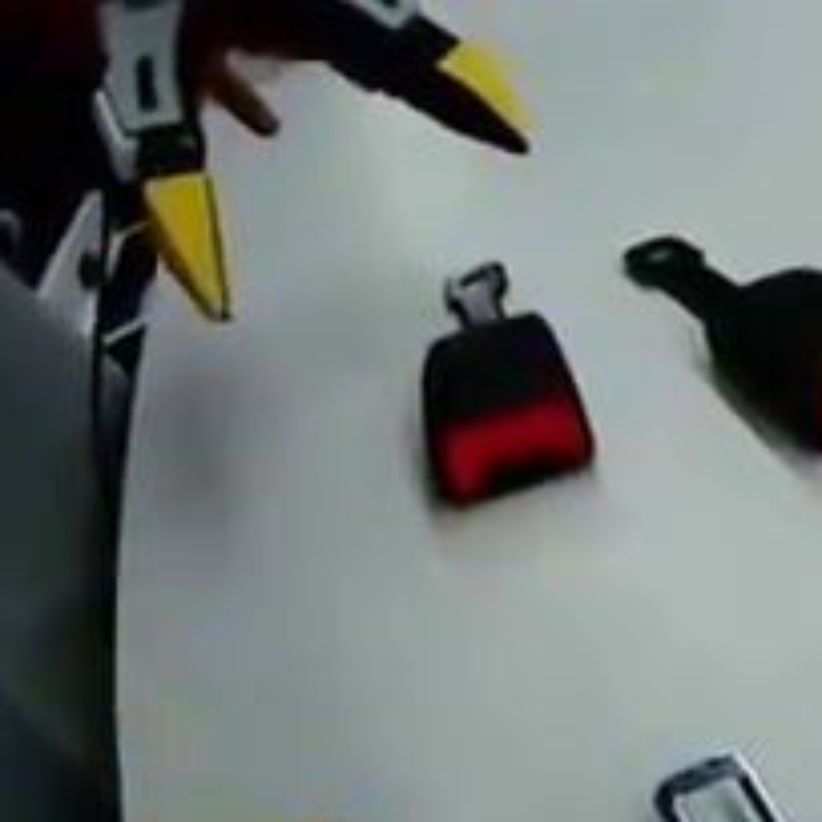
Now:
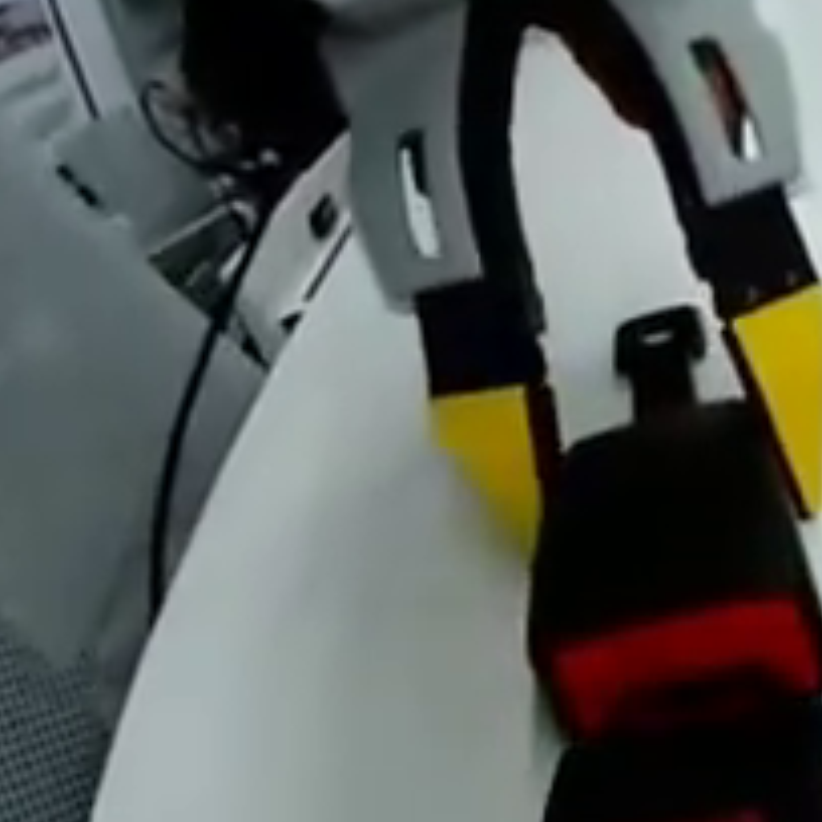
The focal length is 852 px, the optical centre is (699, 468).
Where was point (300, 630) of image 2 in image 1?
[246, 509]
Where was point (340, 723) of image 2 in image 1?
[301, 546]
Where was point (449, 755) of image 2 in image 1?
[387, 537]
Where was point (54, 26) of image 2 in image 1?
out of view
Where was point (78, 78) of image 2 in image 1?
out of view
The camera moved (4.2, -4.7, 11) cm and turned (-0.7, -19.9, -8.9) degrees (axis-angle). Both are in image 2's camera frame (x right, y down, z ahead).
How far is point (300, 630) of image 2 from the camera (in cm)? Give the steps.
Same point in image 1: (246, 509)
Lens distortion: too large to triangulate
Depth by eye ≈ 19.5 cm
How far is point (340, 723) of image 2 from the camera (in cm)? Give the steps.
Same point in image 1: (301, 546)
Lens distortion: too large to triangulate
Depth by eye ≈ 17.0 cm
